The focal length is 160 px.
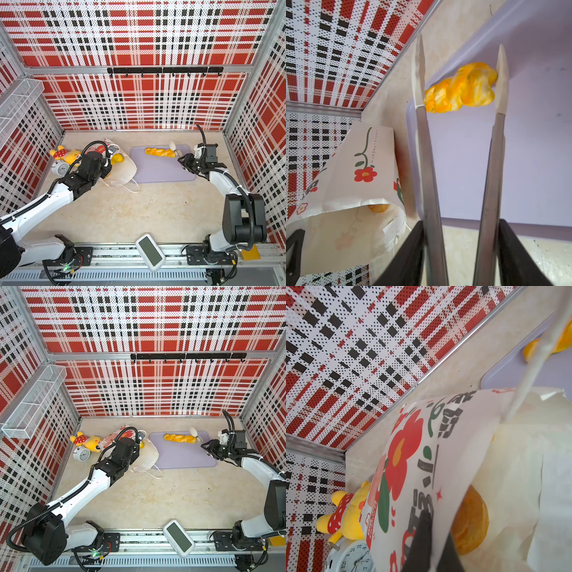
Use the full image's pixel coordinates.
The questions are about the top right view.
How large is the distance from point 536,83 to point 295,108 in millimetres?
905

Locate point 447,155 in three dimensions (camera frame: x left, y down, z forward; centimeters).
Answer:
(-3.7, 2.2, 30.0)

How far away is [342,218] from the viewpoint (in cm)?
44.3

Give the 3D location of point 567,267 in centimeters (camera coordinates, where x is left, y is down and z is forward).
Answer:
(-14.3, 12.1, 14.4)

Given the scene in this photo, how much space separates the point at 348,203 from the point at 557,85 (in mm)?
352

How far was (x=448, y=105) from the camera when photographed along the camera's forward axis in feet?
0.705

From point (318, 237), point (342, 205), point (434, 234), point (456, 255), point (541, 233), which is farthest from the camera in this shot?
point (318, 237)

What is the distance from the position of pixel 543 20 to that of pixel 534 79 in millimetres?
61

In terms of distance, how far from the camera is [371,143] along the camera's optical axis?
43.2 cm

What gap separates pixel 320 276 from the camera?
0.712 m

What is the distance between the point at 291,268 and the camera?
1.136 ft

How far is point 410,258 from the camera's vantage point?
0.070 meters

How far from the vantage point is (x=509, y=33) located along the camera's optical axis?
19.3 cm

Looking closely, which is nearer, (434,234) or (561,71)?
(434,234)

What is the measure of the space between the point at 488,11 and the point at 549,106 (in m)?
0.170

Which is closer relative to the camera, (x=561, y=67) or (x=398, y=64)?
(x=561, y=67)

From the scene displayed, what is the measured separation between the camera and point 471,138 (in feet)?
0.817
